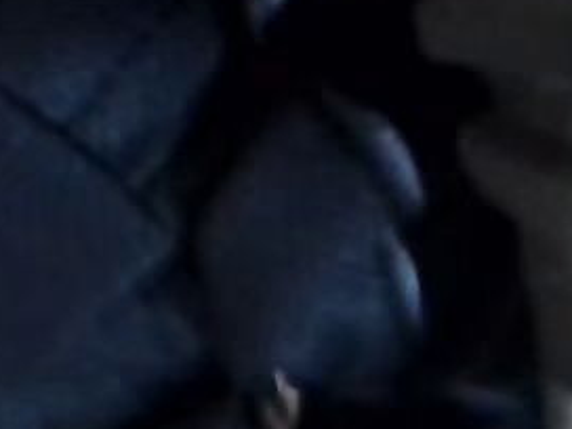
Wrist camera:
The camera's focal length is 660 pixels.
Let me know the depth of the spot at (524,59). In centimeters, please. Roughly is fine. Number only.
7
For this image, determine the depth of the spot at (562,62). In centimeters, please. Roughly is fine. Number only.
7
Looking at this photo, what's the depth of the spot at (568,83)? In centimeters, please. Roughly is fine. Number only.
7
